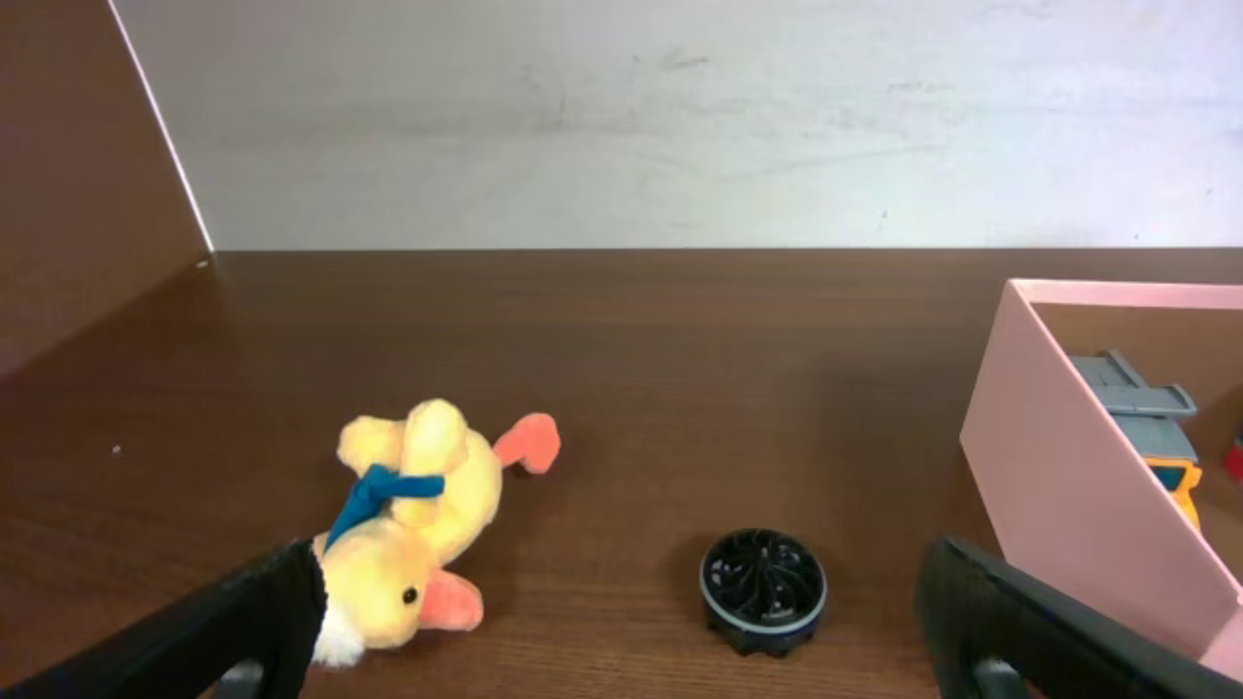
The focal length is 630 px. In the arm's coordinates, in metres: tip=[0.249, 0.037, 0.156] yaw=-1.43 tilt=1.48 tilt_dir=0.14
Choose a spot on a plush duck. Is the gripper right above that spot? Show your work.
Plush duck: at (424, 463)
Going straight down, the gripper lands: below the image
Offset right in the image ≈ -0.091 m
Offset up in the image ≈ 0.142 m
Image right, in the arm's axes = (cos(yaw), sin(yaw)) = (cos(-1.43), sin(-1.43)) = (0.140, -0.990)
Image up, in the arm's axes = (-sin(yaw), cos(yaw)) = (0.990, 0.140)
Move = offset right * image right + offset up * image up = -0.091 * (0.140, -0.990) + 0.142 * (0.990, 0.140) = (0.128, 0.110) m
New position = tip + move = (0.249, 0.037) + (0.128, 0.110) = (0.377, 0.147) m
Length of the move = sqrt(0.128^2 + 0.110^2) = 0.169 m
Lined up (within 0.02 m)? 0.169 >= 0.02, so no
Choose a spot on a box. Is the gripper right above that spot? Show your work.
Box: at (1094, 531)
Going straight down, the gripper lands: below the image
Offset right in the image ≈ 0.161 m
Offset up in the image ≈ 0.091 m
Image right, in the arm's axes = (cos(yaw), sin(yaw)) = (cos(-1.43), sin(-1.43)) = (0.140, -0.990)
Image up, in the arm's axes = (-sin(yaw), cos(yaw)) = (0.990, 0.140)
Move = offset right * image right + offset up * image up = 0.161 * (0.140, -0.990) + 0.091 * (0.990, 0.140) = (0.113, -0.147) m
New position = tip + move = (0.249, 0.037) + (0.113, -0.147) = (0.362, -0.110) m
Length of the move = sqrt(0.113^2 + (-0.147)^2) = 0.185 m
Lined up (within 0.02 m)? 0.185 >= 0.02, so no
